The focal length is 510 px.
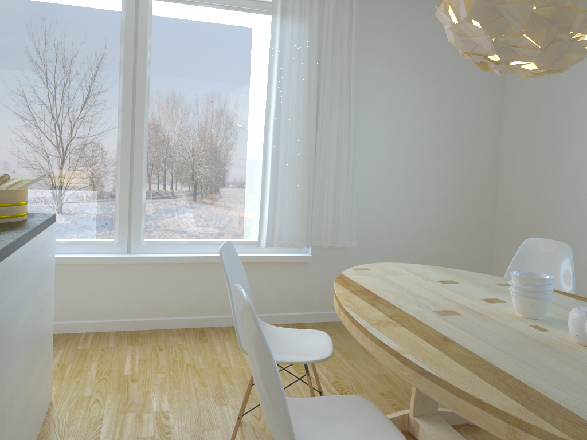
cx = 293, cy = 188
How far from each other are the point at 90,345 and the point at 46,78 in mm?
1827

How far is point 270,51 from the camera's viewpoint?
12.4 ft

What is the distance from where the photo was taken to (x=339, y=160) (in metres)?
3.95

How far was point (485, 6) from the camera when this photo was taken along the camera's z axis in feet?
5.15

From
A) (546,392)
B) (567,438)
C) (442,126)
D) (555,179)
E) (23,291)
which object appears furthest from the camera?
(442,126)

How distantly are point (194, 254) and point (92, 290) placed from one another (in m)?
0.74

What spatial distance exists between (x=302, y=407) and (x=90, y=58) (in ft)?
9.47

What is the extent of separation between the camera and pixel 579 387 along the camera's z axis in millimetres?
1282

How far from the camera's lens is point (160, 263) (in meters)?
3.68

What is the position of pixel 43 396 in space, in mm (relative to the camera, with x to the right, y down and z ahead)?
(-1151, 960, 2333)

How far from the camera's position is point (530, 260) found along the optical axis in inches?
113

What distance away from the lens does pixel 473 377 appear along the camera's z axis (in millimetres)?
1307

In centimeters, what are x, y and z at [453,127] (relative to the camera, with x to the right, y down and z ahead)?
(135, -51, 429)

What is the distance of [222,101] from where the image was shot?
382 centimetres

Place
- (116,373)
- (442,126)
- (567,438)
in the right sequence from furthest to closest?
1. (442,126)
2. (116,373)
3. (567,438)

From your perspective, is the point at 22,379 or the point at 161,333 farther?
the point at 161,333

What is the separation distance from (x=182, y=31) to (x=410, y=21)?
1.82 metres

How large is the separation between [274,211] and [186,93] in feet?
3.57

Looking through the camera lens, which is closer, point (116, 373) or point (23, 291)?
point (23, 291)

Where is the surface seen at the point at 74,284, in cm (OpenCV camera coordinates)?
(-152, 67, 352)

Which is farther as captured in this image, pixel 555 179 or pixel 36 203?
pixel 555 179

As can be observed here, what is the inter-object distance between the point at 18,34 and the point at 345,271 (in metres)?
2.71

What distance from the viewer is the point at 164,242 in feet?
12.3
